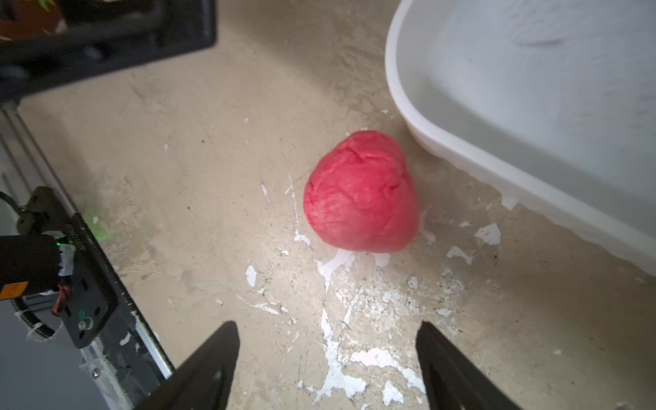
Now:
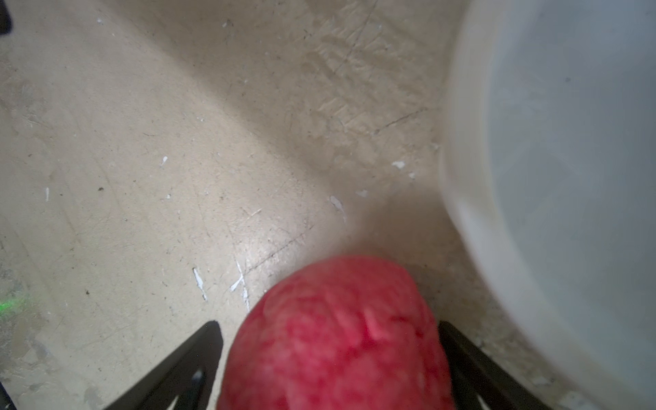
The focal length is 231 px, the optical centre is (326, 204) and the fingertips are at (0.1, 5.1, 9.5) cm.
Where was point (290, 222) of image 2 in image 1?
[322, 149]
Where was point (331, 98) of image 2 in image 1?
[347, 78]
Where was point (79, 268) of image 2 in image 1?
[184, 192]
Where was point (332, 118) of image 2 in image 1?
[347, 89]
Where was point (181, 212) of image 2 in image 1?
[254, 150]
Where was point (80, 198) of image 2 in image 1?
[188, 148]
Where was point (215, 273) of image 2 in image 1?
[275, 185]
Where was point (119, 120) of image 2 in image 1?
[217, 99]
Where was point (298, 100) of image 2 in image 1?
[328, 81]
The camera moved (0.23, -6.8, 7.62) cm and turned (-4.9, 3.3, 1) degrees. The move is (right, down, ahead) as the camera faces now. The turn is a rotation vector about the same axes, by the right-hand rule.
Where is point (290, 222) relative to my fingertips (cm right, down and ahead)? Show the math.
Match in image 1: (322, 149)
Lens distortion: small, but non-square pixels can throw off triangulation
Depth: about 11.5 cm
Right of the camera = (x - centre x) * depth / focal length = (290 - 326) * 11.5 / 231 = -1.8 cm
Down from the camera = (y - centre y) * depth / focal length = (222 - 204) * 11.5 / 231 = 0.9 cm
Offset = (right, down, depth) - fingertips = (-1.8, 0.9, 11.5) - (0.1, 5.1, 9.5) = (-1.9, -4.2, 2.0) cm
Between the fingers? no
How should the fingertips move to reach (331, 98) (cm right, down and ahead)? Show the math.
Match in image 1: (347, 78)
Lens distortion: small, but non-square pixels can throw off triangulation
Depth: about 10.9 cm
Right of the camera: about 0.2 cm
Down from the camera: about -4.7 cm
Offset = (right, down, depth) - fingertips = (0.2, -4.7, 10.9) - (0.1, 5.1, 9.5) = (0.1, -9.8, 1.4) cm
Between the fingers? no
